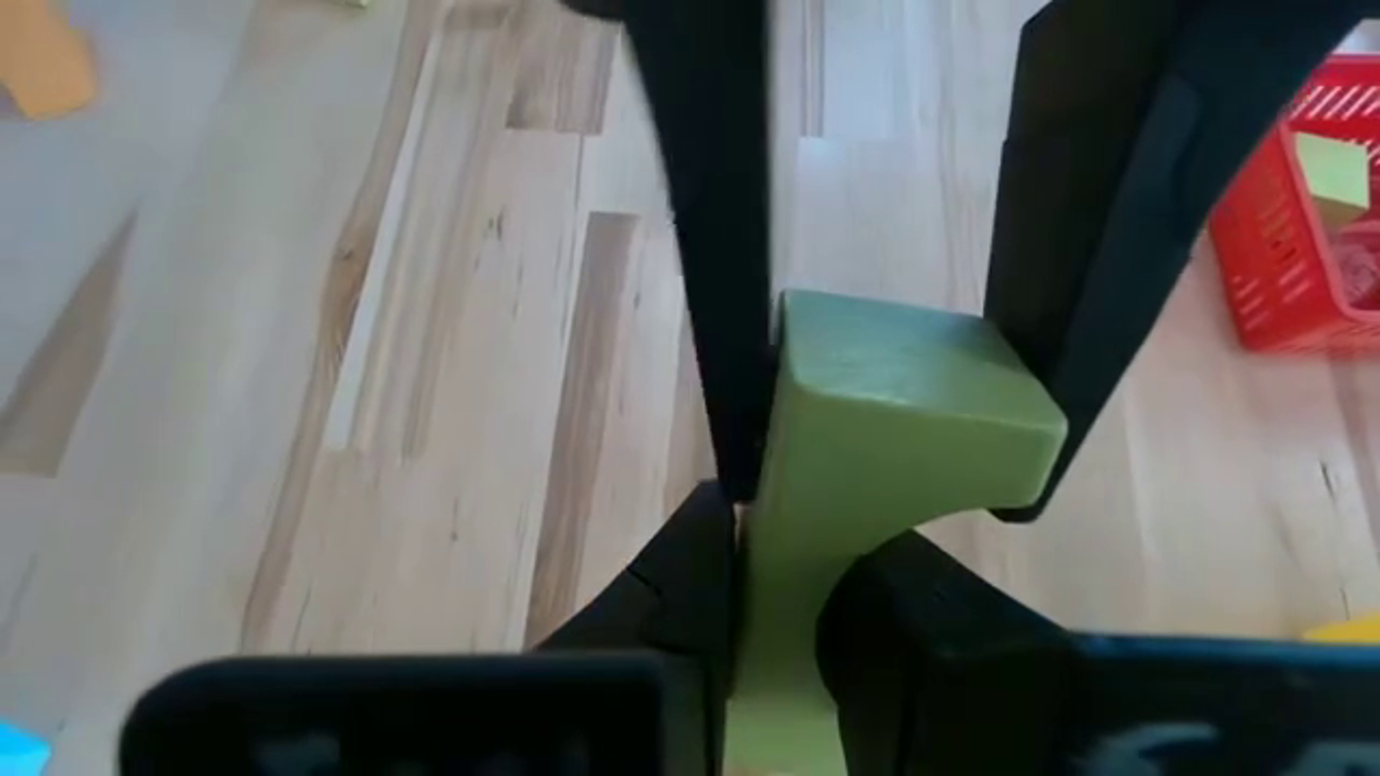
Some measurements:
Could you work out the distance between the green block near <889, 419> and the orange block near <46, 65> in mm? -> 391 millimetres
